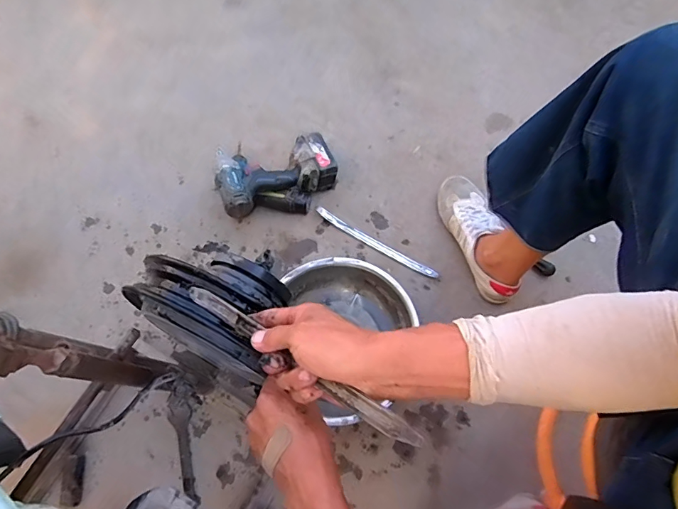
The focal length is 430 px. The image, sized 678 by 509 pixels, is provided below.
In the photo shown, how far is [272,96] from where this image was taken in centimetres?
100.3

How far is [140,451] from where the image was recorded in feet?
2.446

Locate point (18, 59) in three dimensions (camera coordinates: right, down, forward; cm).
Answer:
(-78.9, -48.0, 106.3)

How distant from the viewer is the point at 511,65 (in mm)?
1043

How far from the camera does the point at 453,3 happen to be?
1096 mm

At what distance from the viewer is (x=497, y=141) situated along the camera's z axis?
3.123 feet

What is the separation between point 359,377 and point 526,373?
131mm

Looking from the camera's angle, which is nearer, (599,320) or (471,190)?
(599,320)

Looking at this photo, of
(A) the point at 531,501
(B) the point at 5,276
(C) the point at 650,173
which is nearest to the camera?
(C) the point at 650,173

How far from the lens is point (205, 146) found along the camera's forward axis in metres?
0.969

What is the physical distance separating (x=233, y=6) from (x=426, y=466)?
111.4cm

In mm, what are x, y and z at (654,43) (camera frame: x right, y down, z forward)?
(300, -200, 410)

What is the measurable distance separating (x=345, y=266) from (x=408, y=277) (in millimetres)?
150

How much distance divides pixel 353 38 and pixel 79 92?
0.667 m

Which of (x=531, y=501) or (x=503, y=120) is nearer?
(x=531, y=501)

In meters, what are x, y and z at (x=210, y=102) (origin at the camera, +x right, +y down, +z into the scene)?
(-0.299, -0.353, 1.006)

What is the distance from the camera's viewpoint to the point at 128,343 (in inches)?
19.75

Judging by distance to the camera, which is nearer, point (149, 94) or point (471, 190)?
point (471, 190)

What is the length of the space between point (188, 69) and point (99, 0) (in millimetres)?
357

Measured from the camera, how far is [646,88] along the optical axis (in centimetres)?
41.6

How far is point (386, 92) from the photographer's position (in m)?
1.004

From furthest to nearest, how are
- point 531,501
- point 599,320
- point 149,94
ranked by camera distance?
point 149,94 → point 531,501 → point 599,320

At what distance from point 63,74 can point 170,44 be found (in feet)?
0.872
